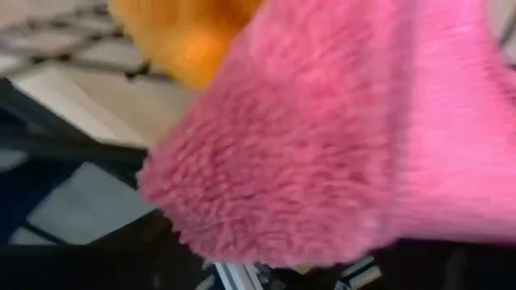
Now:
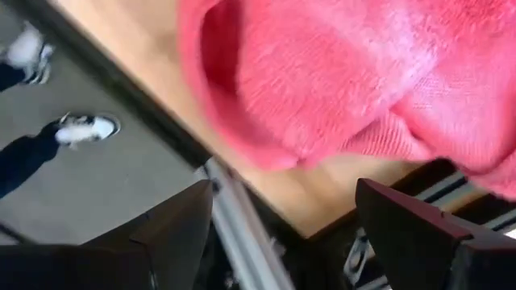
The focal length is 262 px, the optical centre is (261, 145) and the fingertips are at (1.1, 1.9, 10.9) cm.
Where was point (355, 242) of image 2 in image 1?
[337, 284]
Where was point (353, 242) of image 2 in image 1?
[335, 284]
